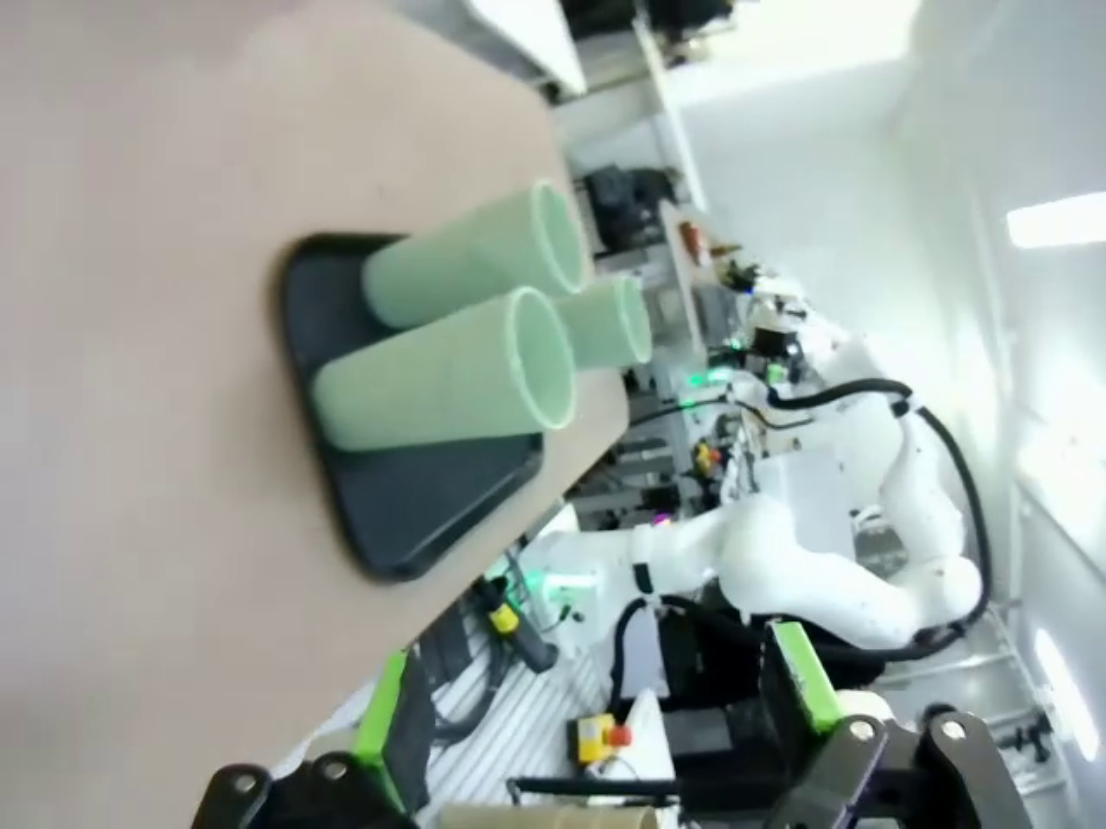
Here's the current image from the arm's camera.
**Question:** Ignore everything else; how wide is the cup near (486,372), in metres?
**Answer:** About 0.071 metres.

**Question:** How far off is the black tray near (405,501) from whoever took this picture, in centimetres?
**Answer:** It's roughly 47.9 centimetres from the lens.

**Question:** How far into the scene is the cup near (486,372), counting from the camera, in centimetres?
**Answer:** Around 34.6 centimetres.

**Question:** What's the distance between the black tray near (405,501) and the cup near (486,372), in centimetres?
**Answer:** Close to 17.8 centimetres.

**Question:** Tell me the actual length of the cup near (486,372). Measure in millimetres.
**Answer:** 177 millimetres or so.

